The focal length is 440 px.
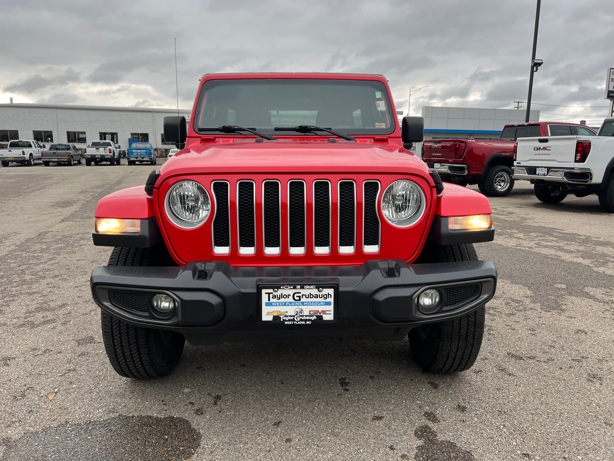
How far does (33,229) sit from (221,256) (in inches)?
255

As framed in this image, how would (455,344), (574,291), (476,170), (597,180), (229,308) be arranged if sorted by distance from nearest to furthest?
(229,308), (455,344), (574,291), (597,180), (476,170)

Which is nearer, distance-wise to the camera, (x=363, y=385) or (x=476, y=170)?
(x=363, y=385)

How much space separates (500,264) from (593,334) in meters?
1.99

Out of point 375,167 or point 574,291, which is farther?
point 574,291

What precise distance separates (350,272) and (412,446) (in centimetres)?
86

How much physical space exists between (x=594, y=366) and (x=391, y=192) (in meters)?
1.84

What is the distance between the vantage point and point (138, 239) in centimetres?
211

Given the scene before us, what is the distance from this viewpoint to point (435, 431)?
2.13m

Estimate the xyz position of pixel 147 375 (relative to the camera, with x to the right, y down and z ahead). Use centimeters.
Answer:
(-90, 82, 246)

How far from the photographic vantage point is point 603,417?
2236 mm

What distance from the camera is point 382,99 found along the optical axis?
11.3 feet

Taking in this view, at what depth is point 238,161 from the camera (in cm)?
216

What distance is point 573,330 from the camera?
330 cm

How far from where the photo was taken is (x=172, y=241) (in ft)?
7.13

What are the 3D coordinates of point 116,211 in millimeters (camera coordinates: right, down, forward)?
(-941, -94, 2164)

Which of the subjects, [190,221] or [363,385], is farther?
[363,385]

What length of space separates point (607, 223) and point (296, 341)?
7.91 metres

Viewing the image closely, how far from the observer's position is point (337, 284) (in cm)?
194

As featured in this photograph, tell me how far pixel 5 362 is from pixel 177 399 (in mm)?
1257

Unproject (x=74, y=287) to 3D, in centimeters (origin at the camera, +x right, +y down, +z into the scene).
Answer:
(-225, 55, 424)

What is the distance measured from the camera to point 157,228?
2.19 meters

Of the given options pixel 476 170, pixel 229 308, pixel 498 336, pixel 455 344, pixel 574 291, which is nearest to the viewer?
pixel 229 308
